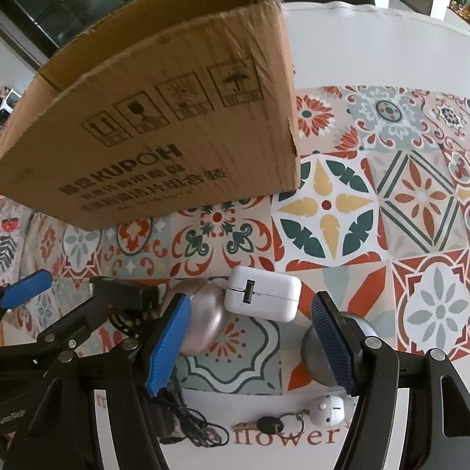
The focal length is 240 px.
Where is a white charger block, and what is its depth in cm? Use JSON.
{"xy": [265, 291], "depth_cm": 13.3}
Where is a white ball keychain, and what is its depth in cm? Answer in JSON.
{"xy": [326, 408], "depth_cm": 12.4}
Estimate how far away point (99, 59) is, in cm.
14.4
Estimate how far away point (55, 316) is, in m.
0.222
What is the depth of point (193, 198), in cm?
17.8
